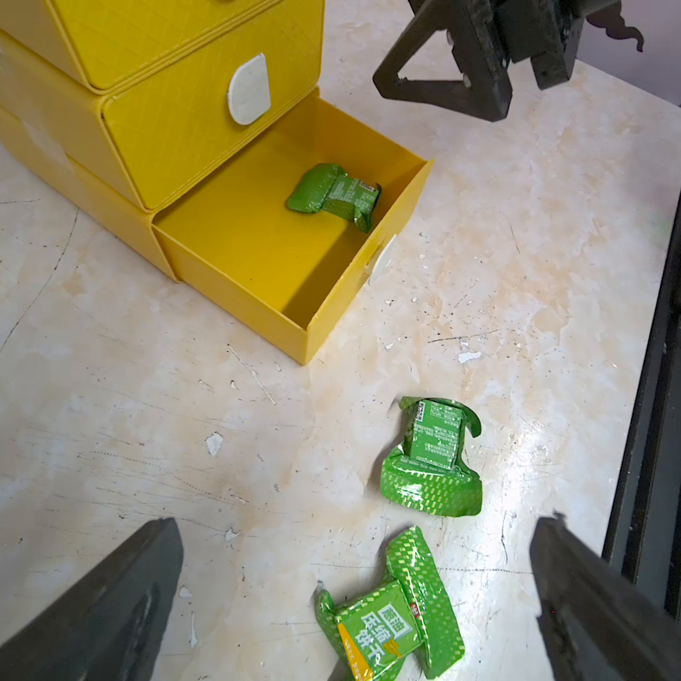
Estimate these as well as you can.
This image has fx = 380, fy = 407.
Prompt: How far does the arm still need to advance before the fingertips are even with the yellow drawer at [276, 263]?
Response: About 25.4 cm, forward only.

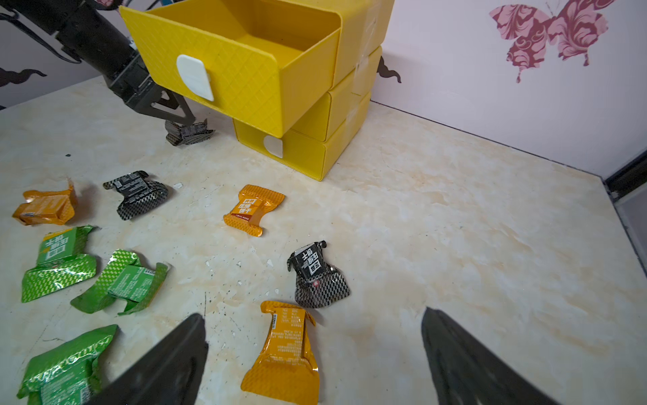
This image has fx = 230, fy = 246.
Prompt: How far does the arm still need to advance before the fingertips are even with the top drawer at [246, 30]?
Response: About 34.9 cm, forward only.

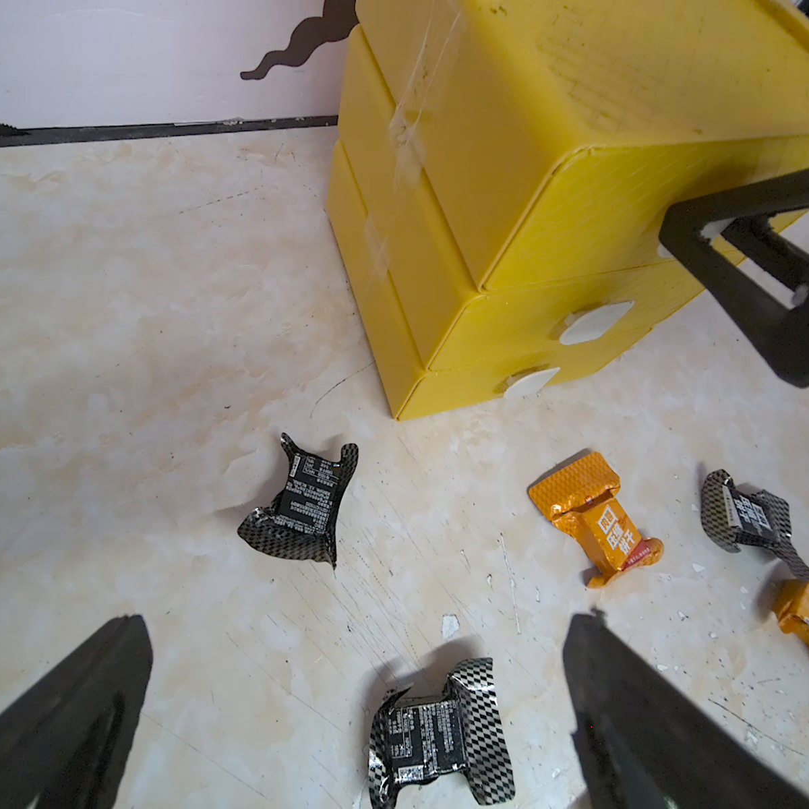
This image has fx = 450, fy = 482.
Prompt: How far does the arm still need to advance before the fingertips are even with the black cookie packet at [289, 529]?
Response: About 15.0 cm, forward only.

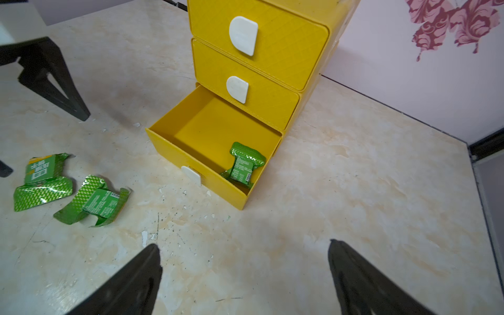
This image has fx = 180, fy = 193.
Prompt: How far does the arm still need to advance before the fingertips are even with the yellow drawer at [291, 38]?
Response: About 16.0 cm, forward only.

